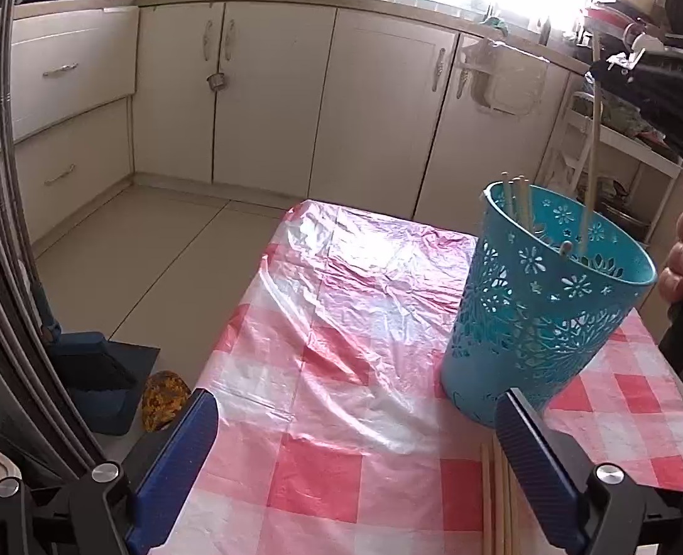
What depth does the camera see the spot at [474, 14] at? Somewhere near 52.1 in.
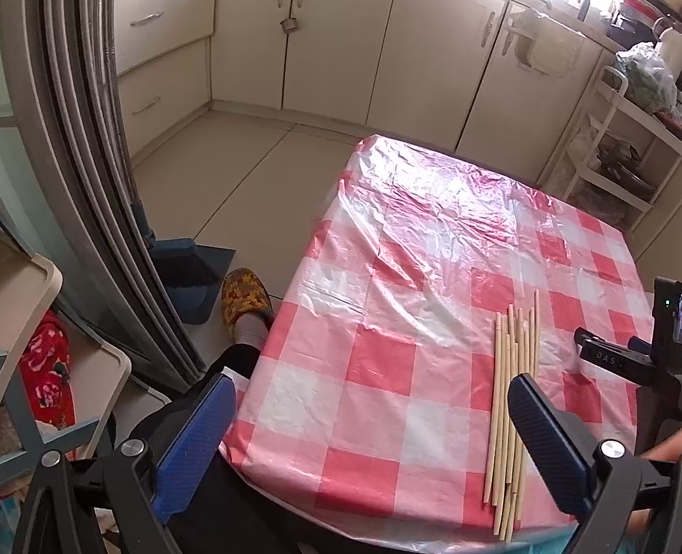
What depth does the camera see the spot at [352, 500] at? Somewhere near 7.7 in.
